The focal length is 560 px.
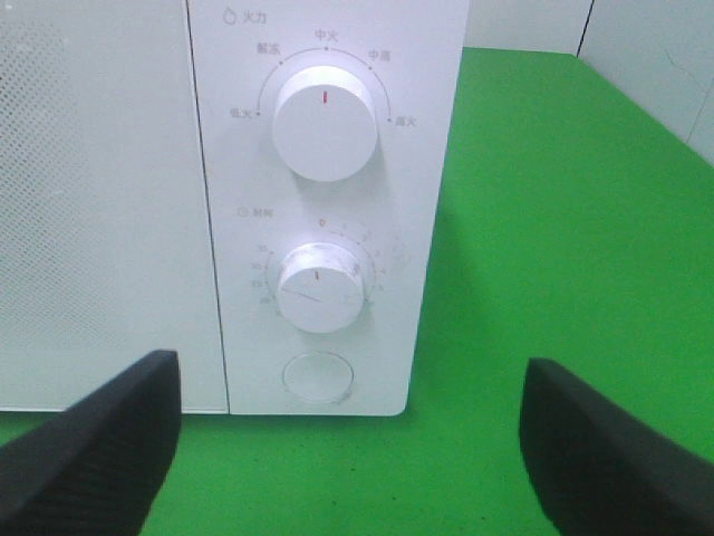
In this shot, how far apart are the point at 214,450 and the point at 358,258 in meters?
0.136

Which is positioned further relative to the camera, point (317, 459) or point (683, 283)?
point (683, 283)

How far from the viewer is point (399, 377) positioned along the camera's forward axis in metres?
0.285

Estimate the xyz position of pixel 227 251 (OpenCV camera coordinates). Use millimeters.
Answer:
(-56, 2, 237)

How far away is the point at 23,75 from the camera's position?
19.3cm

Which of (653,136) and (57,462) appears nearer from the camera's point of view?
(57,462)

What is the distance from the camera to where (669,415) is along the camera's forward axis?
341 millimetres

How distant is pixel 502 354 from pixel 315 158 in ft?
0.756

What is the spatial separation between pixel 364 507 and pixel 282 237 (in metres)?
0.142

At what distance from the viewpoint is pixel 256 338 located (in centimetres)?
26.5

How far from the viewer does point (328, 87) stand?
18.4 centimetres

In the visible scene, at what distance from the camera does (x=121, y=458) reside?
8.9 centimetres

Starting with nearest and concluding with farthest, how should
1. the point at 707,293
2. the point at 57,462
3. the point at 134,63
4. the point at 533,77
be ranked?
the point at 57,462 → the point at 134,63 → the point at 707,293 → the point at 533,77

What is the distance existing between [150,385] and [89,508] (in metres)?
0.023

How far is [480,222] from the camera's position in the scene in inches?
19.99

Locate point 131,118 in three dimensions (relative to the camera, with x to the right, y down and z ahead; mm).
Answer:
(-82, -47, 204)

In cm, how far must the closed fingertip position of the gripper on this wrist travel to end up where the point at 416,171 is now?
11.9

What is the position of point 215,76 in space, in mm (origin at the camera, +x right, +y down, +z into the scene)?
(-50, -60, 197)

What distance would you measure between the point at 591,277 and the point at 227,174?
34.1cm

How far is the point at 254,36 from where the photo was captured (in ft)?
0.622

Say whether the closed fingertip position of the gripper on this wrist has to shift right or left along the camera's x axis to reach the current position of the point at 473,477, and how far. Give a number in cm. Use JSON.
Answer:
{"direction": "right", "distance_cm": 6.0}

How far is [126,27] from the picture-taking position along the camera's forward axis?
18.7 cm

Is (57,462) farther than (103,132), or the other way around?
(103,132)

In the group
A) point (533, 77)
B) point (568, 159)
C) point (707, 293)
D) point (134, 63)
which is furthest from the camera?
point (533, 77)

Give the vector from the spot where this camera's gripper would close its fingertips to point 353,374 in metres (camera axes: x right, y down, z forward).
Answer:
(-0.002, 0.033, 0.160)

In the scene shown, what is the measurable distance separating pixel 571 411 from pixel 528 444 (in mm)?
22

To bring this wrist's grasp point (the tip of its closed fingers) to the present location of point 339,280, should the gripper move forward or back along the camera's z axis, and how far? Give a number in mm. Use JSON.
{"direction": "forward", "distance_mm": 107}
